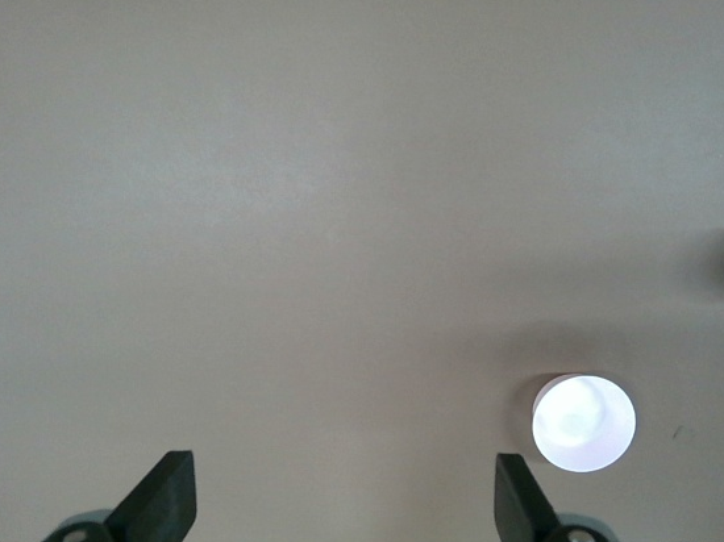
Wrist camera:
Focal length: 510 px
Operator: At what distance from the camera does the spot at pixel x=698, y=526 appear (cm)? Answer in JSON.
Robot: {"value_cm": 62.2}
Operator: Is the camera closer to the spot at pixel x=103, y=24 than to the spot at pixel x=99, y=525? Answer in JSON.
Robot: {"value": false}
Operator: Find the distance between the spot at pixel x=51, y=5 and the camera. (in cm) Answer in JSON.
Robot: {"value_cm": 61.1}
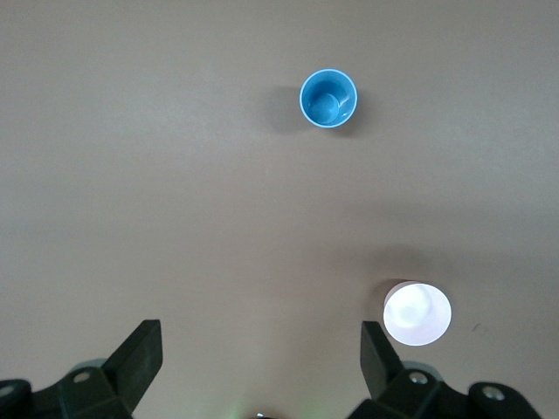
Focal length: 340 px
Operator: At what distance from the camera does the spot at pixel x=8, y=152 appear (cm)? Answer in JSON.
Robot: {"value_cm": 63.5}
Operator: Find the distance between the spot at pixel x=195, y=31 and the camera. (in cm) Answer in JSON.
Robot: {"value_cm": 58.3}
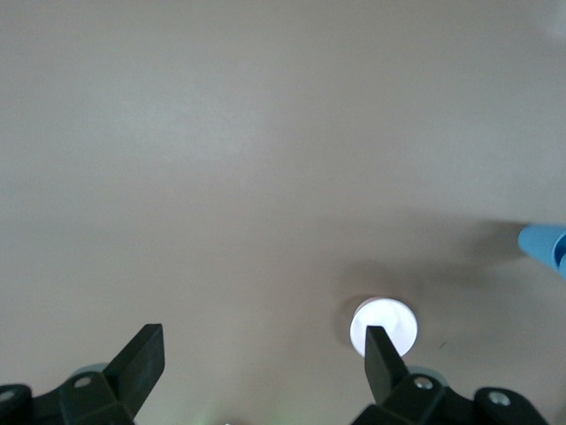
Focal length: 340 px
Operator: At what distance from the camera does the spot at pixel x=427, y=380 appear (cm)? Answer in JSON.
Robot: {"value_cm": 10.5}
Operator: Find the distance between the spot at pixel x=404, y=231 and the camera. (in cm) Answer in JSON.
Robot: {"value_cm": 63.0}
